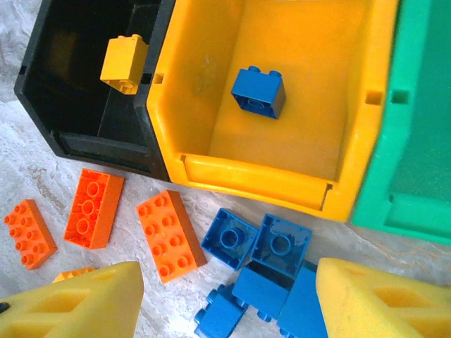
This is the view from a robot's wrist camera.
- the 3d offset from hand to the black bin at (99, 141) in hand frame
Options: right 9.8 cm, up 0.1 cm, forward 13.2 cm | left 9.8 cm, up 0.1 cm, forward 13.2 cm
- left 9.8 cm, up 0.1 cm, forward 13.2 cm
- the 3d offset from hand to the blue brick at (258, 92) in hand frame
Options: left 2.1 cm, up 3.9 cm, forward 12.1 cm | left 2.1 cm, down 3.9 cm, forward 12.1 cm | right 2.1 cm, up 3.9 cm, forward 12.1 cm | right 2.1 cm, down 3.9 cm, forward 12.1 cm
- right 2.1 cm, up 3.9 cm, forward 12.1 cm
- the 3d offset from hand to the yellow brick at (125, 63) in hand frame
Options: left 8.5 cm, up 5.4 cm, forward 17.6 cm | right 8.5 cm, up 5.4 cm, forward 17.6 cm | right 8.5 cm, down 5.4 cm, forward 17.6 cm | left 8.5 cm, down 5.4 cm, forward 17.6 cm
- left 8.5 cm, up 5.4 cm, forward 17.6 cm
- Could you tell me how far to the left or right the yellow bin at (246, 179) is from the fingers?
- right 1.2 cm
- From the tips of the fingers, how far forward along the approach axis is the yellow bin at (246, 179)?
Options: 8.4 cm | 4.3 cm
- 8.4 cm
